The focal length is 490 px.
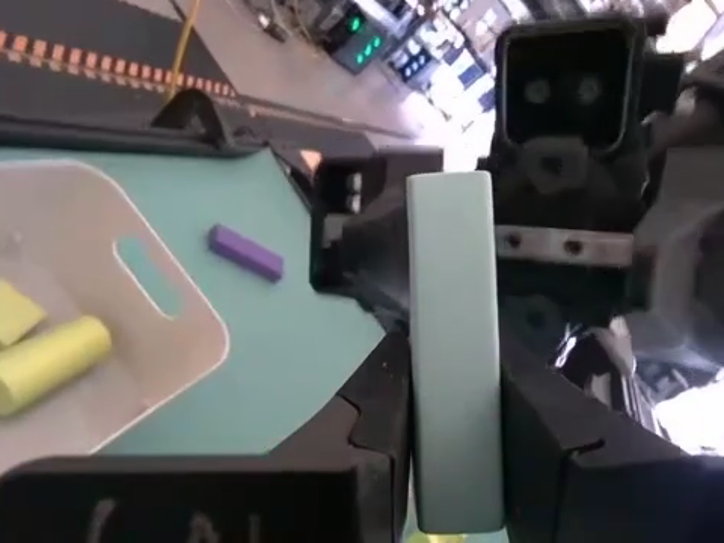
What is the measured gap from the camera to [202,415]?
13.22 inches

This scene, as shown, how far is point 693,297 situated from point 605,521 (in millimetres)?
113

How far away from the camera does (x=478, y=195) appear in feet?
0.27

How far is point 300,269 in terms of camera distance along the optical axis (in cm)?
52.1

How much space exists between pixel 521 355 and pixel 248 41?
3422 mm

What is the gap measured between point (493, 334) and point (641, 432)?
0.03 metres

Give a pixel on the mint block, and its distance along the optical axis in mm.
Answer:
[453,347], 81 mm

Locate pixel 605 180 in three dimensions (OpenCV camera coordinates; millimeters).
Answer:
(84, -31, 162)

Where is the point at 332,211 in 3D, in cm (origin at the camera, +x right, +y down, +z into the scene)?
(-1.2, -2.4, 20.3)

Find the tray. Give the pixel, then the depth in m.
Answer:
[134, 326], 0.302 m

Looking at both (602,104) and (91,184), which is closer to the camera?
(602,104)

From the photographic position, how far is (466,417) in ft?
0.26

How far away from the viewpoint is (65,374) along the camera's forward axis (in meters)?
0.26

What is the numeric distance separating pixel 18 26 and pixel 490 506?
6.982ft

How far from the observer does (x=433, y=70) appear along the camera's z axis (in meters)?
4.88

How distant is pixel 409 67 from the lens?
4.91 metres

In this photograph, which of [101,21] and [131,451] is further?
[101,21]

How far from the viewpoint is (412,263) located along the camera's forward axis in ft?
0.28
